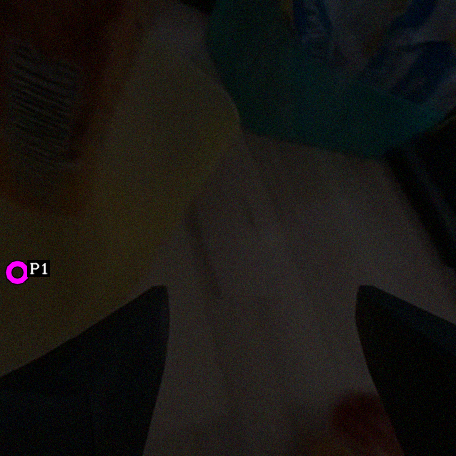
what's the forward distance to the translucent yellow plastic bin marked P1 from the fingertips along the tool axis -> 1.5 inches
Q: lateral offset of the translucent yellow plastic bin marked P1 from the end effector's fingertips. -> left: 3.5 inches
